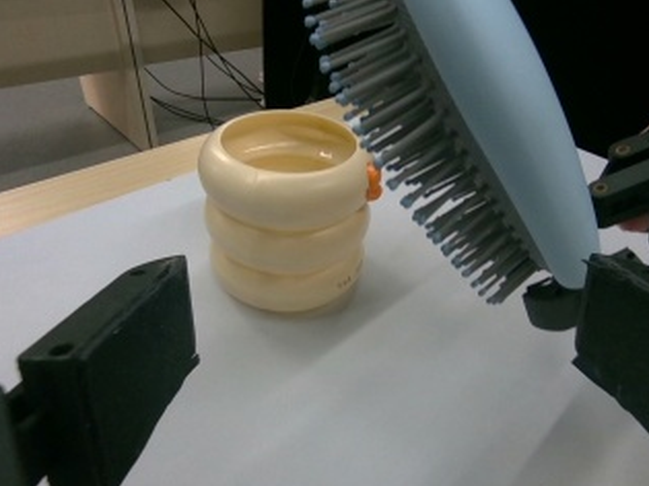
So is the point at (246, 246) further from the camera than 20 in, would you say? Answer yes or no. no
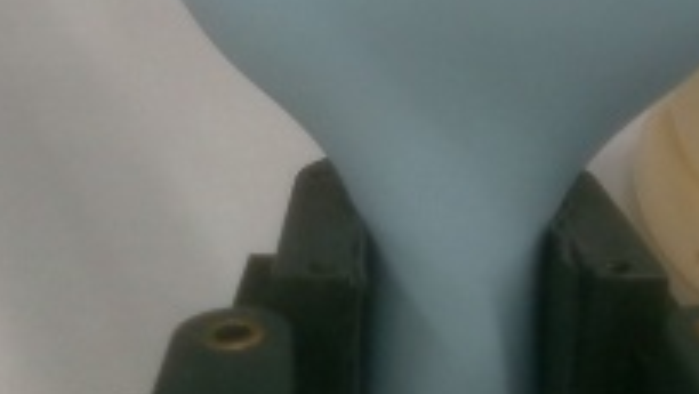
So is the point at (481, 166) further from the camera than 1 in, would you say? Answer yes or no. yes
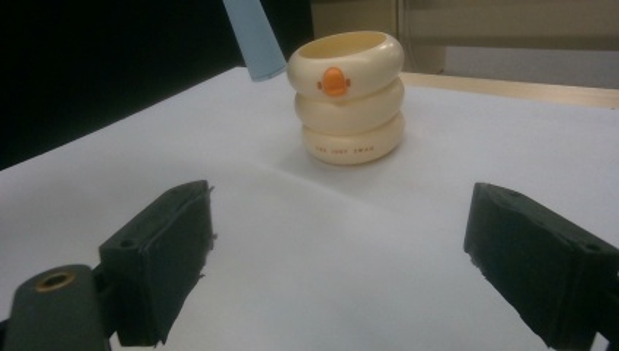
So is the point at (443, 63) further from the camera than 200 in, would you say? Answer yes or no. no
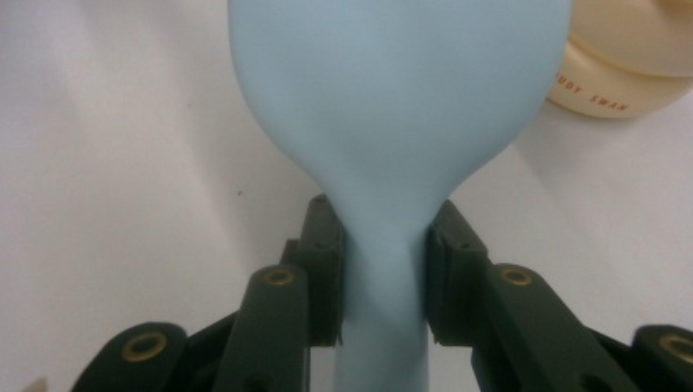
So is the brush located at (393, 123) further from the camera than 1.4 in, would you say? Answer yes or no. yes
